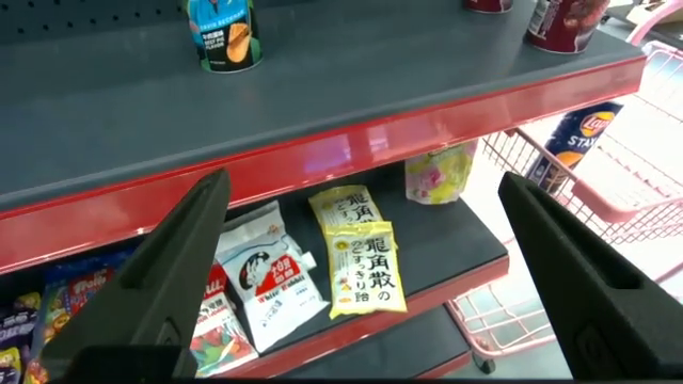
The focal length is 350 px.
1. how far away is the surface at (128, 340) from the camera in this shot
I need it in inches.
2.5
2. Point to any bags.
(358, 266)
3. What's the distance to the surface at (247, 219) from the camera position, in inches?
27.5
